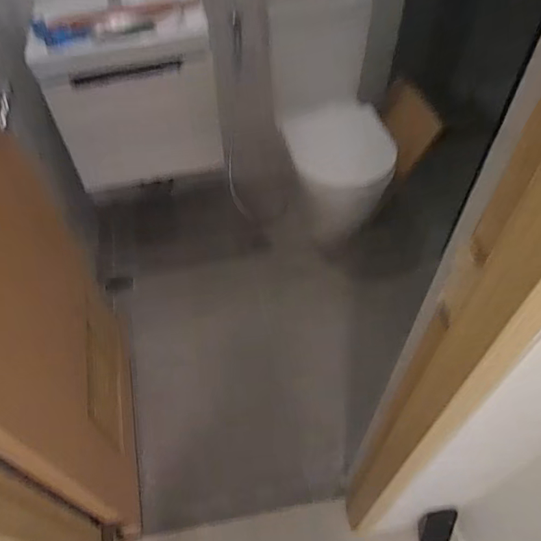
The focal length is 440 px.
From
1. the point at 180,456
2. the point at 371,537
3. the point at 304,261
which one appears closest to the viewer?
the point at 371,537

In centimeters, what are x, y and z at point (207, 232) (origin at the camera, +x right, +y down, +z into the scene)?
(-29.2, -16.8, 202.1)

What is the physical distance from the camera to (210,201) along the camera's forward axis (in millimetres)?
2015

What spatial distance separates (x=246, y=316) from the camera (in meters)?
2.00

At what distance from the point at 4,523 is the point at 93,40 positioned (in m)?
1.45

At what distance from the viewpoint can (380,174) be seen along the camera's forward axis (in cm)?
167.1

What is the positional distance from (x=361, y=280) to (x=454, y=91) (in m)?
0.83

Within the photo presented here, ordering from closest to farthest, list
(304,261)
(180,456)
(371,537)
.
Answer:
1. (371,537)
2. (180,456)
3. (304,261)

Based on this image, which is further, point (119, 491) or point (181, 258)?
point (181, 258)

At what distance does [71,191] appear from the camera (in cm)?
174.6

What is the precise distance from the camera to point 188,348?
1.97 m

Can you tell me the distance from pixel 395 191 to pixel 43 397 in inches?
69.17

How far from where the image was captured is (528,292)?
0.39 meters

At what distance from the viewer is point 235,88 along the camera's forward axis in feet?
6.31

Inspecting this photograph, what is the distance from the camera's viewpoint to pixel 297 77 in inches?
72.11

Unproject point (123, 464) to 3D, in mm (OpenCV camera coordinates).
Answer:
(-437, 577, 1231)

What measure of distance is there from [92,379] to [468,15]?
1.81m

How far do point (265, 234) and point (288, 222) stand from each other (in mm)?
115

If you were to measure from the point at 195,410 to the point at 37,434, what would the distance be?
1.20m

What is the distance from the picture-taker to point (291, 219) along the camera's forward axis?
1982 millimetres

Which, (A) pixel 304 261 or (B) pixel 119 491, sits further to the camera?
(A) pixel 304 261

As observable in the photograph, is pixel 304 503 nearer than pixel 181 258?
Yes

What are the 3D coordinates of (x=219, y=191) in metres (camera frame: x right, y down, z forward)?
(-0.233, -0.344, 2.012)
